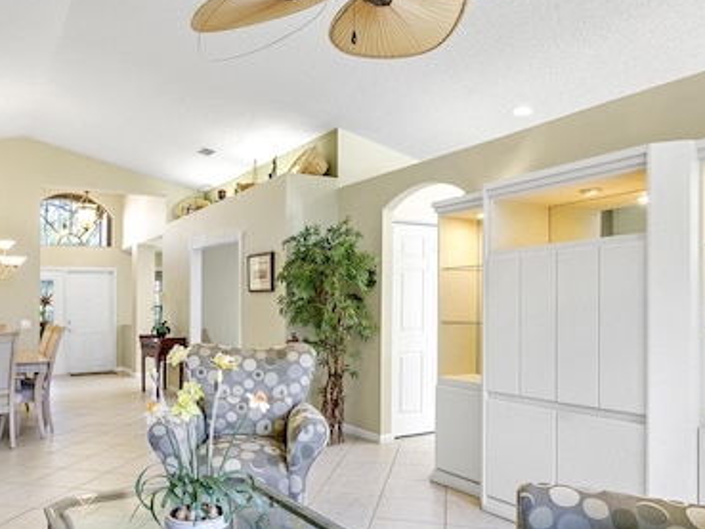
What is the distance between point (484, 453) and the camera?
351 centimetres

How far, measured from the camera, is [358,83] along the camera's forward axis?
15.0 feet

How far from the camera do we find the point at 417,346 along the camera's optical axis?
5346 mm

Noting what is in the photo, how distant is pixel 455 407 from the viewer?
12.9ft

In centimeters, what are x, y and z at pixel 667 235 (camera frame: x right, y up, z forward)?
(135, 11, 281)

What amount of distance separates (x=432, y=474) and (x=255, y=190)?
3283 mm

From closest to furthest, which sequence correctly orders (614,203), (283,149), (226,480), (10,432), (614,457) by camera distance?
(226,480)
(614,457)
(614,203)
(10,432)
(283,149)

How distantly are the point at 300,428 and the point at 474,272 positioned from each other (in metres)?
1.97

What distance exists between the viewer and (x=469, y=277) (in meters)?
4.26

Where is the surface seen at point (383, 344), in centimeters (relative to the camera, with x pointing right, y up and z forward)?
(24, -69, 507)

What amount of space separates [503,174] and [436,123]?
1.05 meters

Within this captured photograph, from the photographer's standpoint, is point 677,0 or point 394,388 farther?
point 394,388

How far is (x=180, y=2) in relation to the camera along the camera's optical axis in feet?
12.8

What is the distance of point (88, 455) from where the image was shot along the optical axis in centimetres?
439

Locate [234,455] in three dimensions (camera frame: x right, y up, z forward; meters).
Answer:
(-0.58, -0.94, 2.76)

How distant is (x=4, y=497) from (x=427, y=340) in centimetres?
359

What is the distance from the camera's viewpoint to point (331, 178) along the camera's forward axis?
5.54 metres

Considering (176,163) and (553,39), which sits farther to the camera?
(176,163)

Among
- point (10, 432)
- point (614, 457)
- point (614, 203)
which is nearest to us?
point (614, 457)

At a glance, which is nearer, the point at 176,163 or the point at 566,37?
the point at 566,37

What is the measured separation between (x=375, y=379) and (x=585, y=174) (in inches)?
104

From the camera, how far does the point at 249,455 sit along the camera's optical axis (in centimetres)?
278

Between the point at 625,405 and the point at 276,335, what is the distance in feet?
11.1
